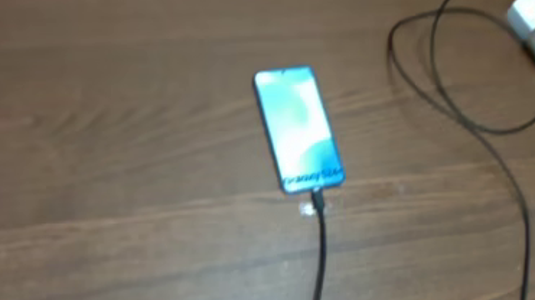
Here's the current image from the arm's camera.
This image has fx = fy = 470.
What depth does the camera see the phone at (x=309, y=163) at (inches)? 21.3 inches or so.
The phone at (x=309, y=163) width (inches)? About 3.0 inches, judging by the image.
